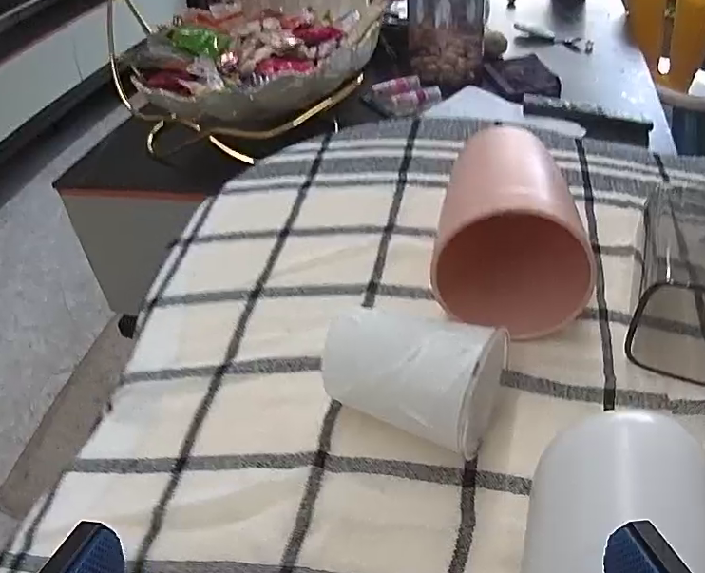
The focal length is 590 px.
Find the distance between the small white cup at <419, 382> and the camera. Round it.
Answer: 8 inches
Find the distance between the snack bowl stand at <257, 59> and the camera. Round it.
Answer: 23 inches
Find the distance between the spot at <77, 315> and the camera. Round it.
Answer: 41 inches
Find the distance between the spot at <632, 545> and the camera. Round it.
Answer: 4 inches
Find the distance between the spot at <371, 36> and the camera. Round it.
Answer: 23 inches
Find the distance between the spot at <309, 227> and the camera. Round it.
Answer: 14 inches
